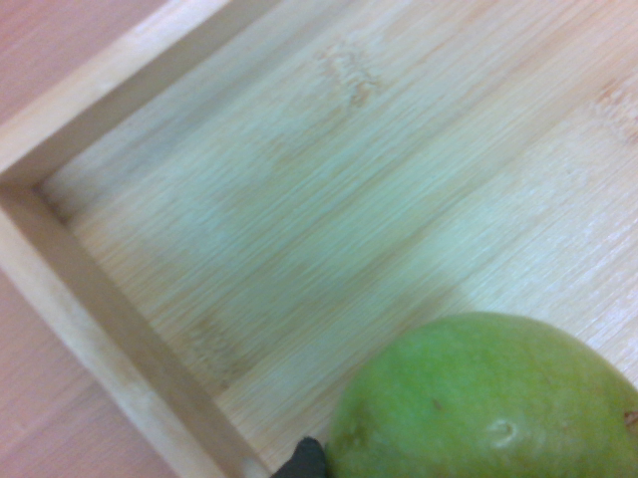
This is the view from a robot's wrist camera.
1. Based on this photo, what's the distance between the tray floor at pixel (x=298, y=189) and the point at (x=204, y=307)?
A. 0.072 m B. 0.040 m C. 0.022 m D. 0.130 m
B
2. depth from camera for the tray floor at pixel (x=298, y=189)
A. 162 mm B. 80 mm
A
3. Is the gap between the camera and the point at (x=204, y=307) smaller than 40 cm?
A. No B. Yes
B
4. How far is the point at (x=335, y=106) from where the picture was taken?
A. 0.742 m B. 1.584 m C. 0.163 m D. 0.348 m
C
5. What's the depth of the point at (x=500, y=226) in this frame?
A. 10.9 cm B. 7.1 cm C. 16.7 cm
C
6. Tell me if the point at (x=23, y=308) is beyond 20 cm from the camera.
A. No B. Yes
A
